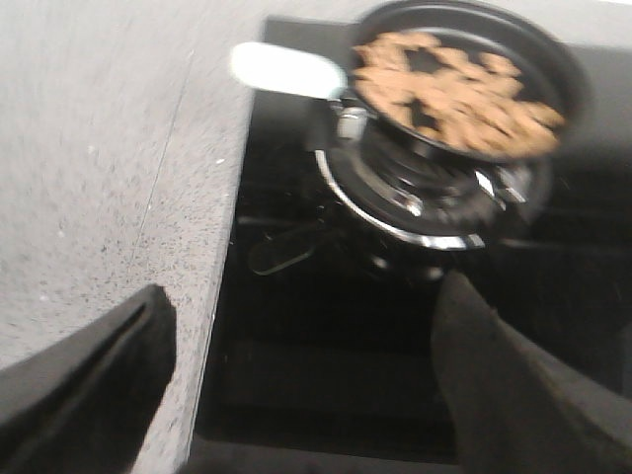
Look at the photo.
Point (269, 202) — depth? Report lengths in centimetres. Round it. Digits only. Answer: 36
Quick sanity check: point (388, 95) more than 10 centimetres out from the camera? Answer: yes
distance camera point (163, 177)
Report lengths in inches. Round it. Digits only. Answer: 14
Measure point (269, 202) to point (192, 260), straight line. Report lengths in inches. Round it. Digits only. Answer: 3
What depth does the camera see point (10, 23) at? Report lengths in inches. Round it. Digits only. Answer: 18
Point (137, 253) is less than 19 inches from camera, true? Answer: yes
